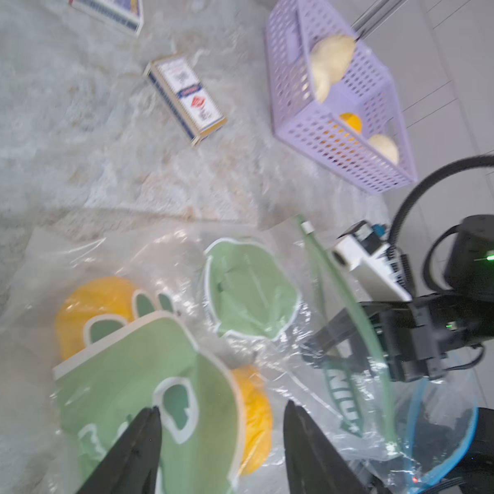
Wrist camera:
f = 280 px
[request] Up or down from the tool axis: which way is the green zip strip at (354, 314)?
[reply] down
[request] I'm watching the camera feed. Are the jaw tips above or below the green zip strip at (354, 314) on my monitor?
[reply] below
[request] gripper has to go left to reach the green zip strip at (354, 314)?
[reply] no
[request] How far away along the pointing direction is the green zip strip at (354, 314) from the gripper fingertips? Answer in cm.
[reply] 13.6 cm
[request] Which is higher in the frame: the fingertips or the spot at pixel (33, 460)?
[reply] the fingertips
